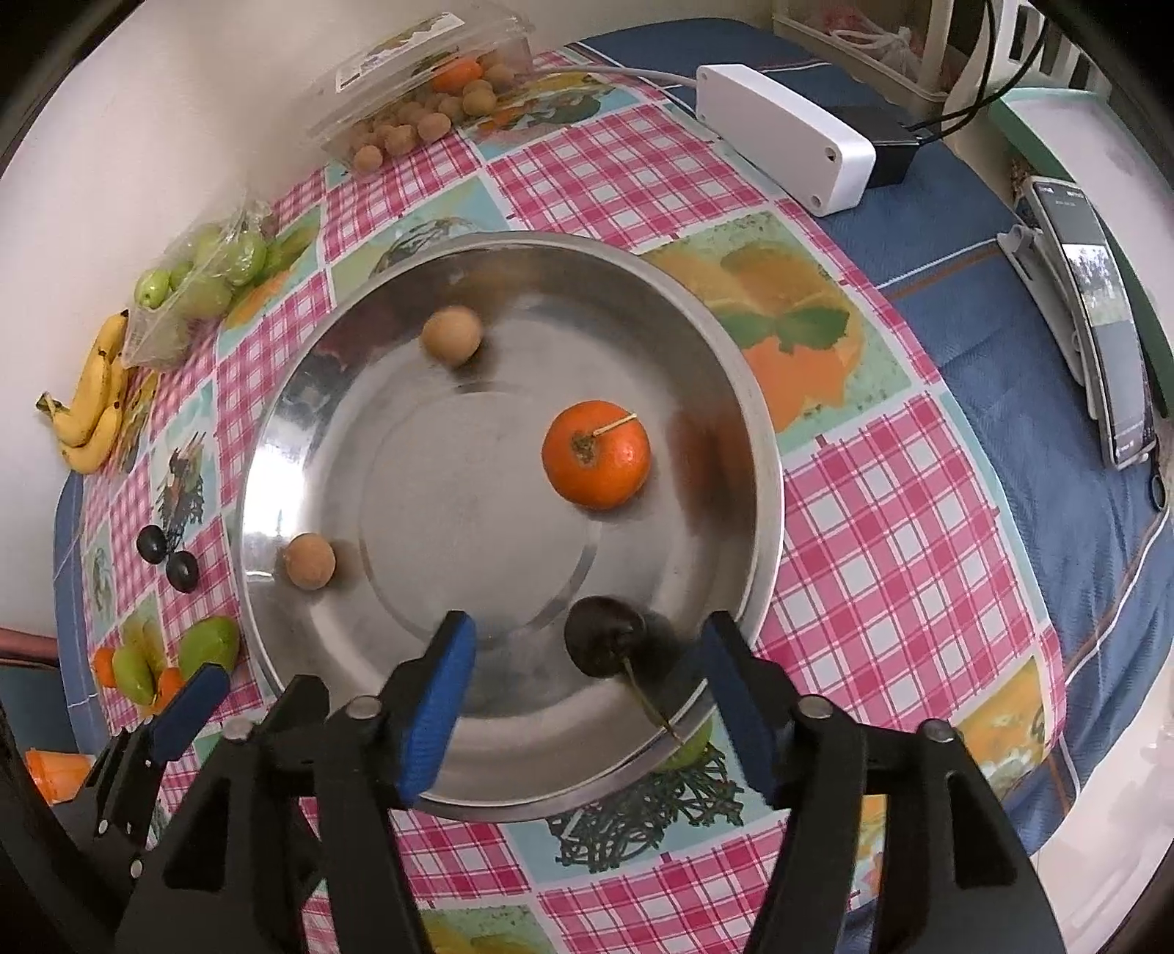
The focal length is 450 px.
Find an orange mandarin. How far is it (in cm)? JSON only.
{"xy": [596, 463], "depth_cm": 14.3}
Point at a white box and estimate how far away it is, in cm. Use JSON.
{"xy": [786, 147], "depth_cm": 15.9}
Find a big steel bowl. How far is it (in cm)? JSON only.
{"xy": [762, 470], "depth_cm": 12.9}
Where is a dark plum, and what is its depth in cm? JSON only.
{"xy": [604, 635], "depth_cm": 14.2}
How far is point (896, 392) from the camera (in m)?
0.153
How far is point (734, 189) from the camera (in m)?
0.189
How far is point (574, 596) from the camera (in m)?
0.167
